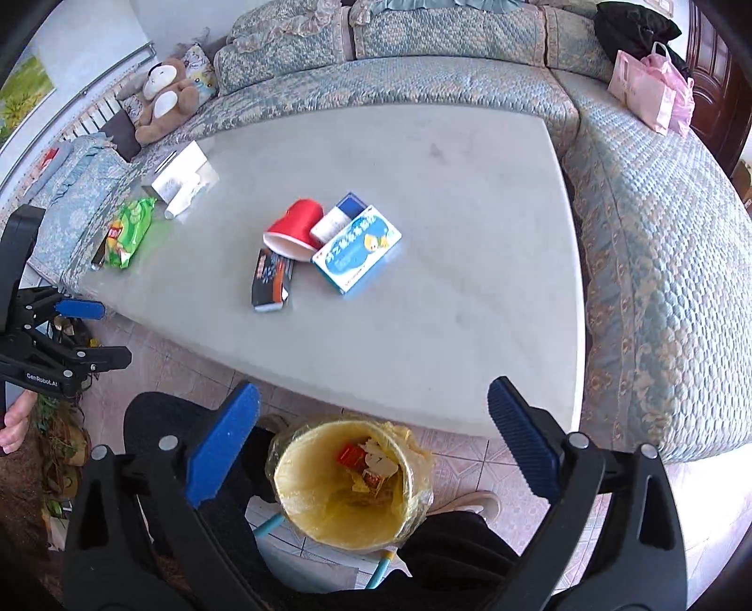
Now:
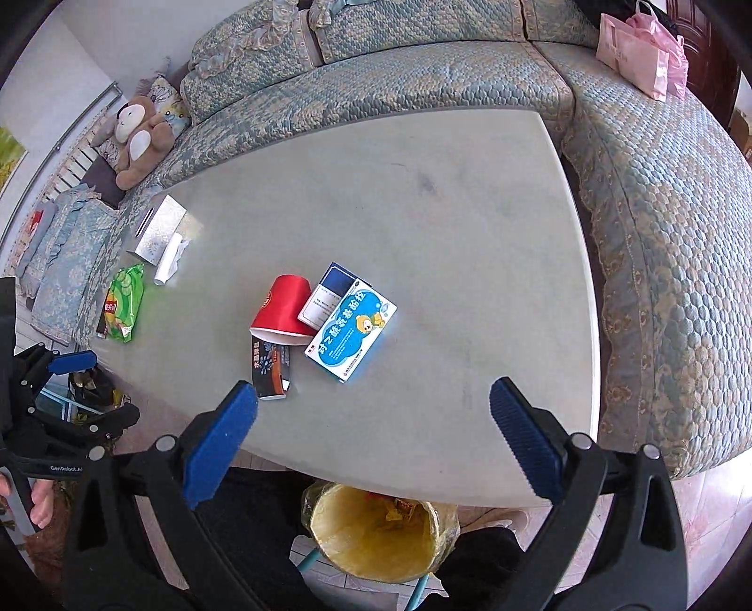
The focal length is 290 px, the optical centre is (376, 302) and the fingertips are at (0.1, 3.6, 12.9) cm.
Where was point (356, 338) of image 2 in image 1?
[361, 253]
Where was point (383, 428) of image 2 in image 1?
[376, 340]
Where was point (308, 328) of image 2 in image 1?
[318, 242]
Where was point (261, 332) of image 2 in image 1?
[273, 239]
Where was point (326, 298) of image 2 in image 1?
[339, 218]
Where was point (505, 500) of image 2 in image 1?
[482, 428]
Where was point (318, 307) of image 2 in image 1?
[331, 225]
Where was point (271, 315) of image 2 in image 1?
[285, 226]
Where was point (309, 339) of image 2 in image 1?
[317, 250]
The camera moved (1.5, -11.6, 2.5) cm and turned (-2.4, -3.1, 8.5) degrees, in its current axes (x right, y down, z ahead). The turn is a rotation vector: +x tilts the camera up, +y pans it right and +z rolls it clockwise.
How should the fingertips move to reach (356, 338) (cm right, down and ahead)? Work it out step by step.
Same point in image 1: (361, 253)
Lens distortion: small
With the camera's turn undone = (361, 253) rotated by (2.4, 3.1, -8.5) degrees = (369, 242)
Shift in y = 242 − 338 = -96 px
Pixels from centre = 242 − 302 = -60 px
Depth = (focal length × move down − pixels from centre × move ahead) ÷ shift = (290 × (-11.6) − (-60) × 2.5) ÷ (-96) = (-3364 − (-150)) ÷ (-96) = -3214 ÷ (-96) = 33.5 cm
Right of the camera = (x − centre x) × depth ÷ focal length = (356 − 376) × 33.5 ÷ 290 = -2.3 cm
Down from the camera = (y − centre y) × depth ÷ focal length = (338 − 302) × 33.5 ÷ 290 = 4.2 cm
From the fingertips = (right, down, depth) − fingertips = (-2.3, 4.2, 33.5) − (0.1, 3.6, 12.9) = (-2.4, 0.6, 20.6) cm
Would closing now pinch that exact spot? no
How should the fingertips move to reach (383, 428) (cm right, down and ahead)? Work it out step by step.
Same point in image 1: (376, 340)
Lens distortion: too large to triangulate
Depth ≈ 31.2 cm
Right of the camera ≈ 0.8 cm
Down from the camera ≈ 14.6 cm
From the fingertips = (right, down, depth) − fingertips = (0.8, 14.6, 31.2) − (0.1, 3.6, 12.9) = (0.7, 11.0, 18.3) cm
Would closing now pinch that exact spot? no
